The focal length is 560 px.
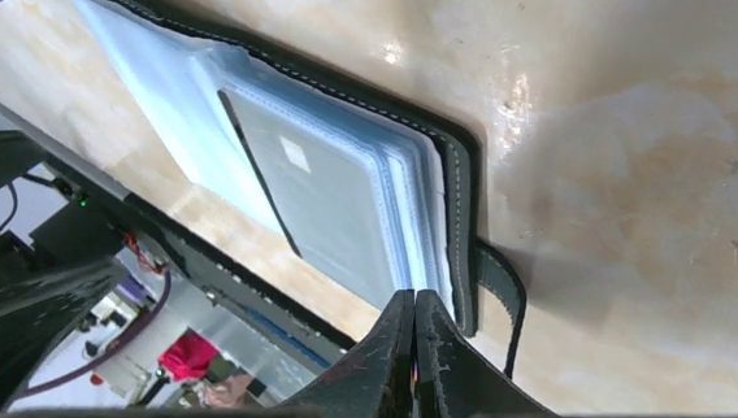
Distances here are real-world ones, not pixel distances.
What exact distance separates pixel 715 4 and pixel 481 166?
0.064m

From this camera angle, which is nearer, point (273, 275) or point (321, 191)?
point (321, 191)

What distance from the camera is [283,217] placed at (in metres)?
0.197

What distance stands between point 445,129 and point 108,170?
0.400 m

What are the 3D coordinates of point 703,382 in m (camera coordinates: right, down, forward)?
(0.081, 0.042, 0.127)

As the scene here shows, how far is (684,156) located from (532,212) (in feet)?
0.139

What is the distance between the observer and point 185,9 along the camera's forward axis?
16.6cm

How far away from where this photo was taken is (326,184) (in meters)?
0.154

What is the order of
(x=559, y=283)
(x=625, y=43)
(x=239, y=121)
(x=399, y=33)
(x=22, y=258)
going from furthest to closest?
(x=22, y=258) > (x=239, y=121) > (x=559, y=283) > (x=399, y=33) > (x=625, y=43)

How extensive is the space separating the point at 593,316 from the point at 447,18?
3.34 inches

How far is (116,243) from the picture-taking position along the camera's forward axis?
1.831 feet

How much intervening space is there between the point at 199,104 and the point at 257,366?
2.081ft

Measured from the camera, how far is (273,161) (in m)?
0.166

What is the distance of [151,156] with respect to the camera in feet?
1.064

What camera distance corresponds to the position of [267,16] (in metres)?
0.141

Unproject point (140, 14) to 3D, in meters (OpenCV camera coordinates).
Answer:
(-0.065, -0.056, 0.170)

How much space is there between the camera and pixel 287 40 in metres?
0.142

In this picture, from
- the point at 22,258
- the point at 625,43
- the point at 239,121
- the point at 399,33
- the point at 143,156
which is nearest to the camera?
the point at 625,43

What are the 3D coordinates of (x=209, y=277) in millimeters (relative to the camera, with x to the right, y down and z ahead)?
(-131, 57, 483)

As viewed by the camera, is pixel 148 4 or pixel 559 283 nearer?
pixel 559 283

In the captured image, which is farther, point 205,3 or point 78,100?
point 78,100

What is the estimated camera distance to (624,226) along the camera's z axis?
108 millimetres

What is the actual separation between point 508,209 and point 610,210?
0.027 m
